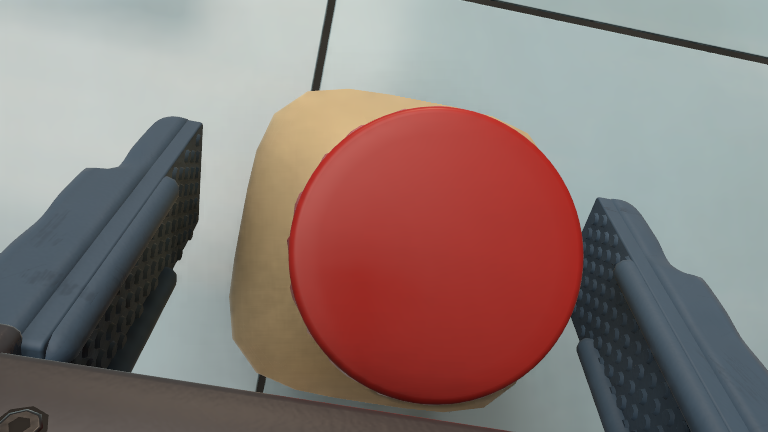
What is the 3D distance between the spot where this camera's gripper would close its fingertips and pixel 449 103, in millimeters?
97

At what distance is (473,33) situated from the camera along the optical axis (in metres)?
0.240

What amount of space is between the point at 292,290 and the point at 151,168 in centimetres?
5.7

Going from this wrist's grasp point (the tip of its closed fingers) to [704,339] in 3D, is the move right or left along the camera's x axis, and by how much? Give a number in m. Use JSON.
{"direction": "right", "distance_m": 0.053}

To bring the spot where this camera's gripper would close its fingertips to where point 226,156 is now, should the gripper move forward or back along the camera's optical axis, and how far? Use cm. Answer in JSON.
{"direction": "forward", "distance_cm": 7.7}

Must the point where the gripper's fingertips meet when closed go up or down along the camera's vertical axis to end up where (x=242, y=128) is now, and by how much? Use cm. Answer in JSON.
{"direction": "up", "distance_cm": 3.1}

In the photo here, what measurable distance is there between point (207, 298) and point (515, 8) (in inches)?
6.42

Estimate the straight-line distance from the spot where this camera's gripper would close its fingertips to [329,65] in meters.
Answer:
0.101

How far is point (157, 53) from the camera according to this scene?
0.230 metres

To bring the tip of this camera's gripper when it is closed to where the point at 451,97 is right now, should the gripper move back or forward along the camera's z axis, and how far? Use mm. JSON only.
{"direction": "forward", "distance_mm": 85}

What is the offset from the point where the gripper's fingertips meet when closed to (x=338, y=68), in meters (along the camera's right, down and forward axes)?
(-0.020, -0.055, 0.082)

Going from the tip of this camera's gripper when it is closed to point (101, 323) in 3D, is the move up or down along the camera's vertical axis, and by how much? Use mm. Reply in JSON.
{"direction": "down", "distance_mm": 19}

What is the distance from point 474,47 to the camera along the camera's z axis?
240mm

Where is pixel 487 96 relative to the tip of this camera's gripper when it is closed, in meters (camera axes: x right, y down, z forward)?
(0.038, -0.045, 0.086)

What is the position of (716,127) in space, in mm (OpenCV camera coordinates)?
(133, -36, 247)

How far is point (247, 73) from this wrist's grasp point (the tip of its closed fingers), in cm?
10.9

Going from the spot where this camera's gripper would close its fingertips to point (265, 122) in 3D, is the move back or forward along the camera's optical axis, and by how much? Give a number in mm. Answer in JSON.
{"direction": "forward", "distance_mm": 78}

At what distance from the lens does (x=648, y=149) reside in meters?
0.244

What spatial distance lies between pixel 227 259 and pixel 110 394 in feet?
0.555

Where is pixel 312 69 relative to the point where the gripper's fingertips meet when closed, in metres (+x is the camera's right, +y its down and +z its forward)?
(-0.030, -0.054, 0.081)
